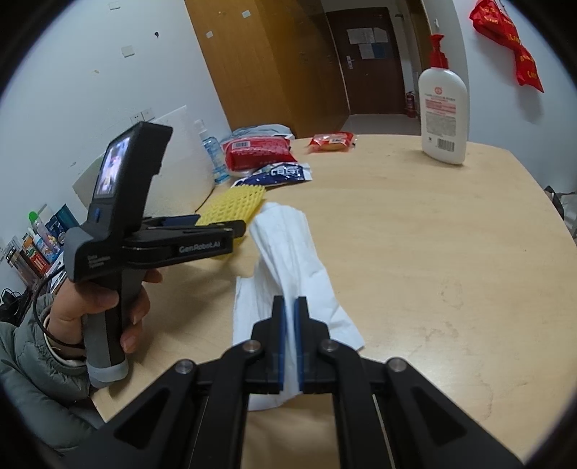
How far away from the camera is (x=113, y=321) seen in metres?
0.12

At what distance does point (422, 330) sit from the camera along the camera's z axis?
123 millimetres

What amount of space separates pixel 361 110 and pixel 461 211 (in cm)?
400.9

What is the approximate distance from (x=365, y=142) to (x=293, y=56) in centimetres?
174.7

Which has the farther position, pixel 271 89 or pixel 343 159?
pixel 271 89

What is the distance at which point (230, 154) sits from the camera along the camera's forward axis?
13.05 inches

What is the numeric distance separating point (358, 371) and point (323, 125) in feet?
8.16

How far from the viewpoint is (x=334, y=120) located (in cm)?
245.9

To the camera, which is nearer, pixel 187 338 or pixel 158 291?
pixel 187 338

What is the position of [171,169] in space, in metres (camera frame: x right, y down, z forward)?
(-0.161, -0.105, 0.260)

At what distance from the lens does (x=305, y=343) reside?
8.3 cm

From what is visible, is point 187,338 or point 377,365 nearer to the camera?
point 377,365

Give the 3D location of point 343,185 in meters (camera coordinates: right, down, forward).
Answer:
(0.071, -0.078, 0.274)

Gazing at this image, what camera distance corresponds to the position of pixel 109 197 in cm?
10.2

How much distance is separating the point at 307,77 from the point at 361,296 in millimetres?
2223

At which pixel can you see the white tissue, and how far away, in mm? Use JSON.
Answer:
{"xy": [289, 249], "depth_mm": 139}

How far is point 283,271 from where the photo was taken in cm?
12.9

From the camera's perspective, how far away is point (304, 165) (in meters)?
0.32
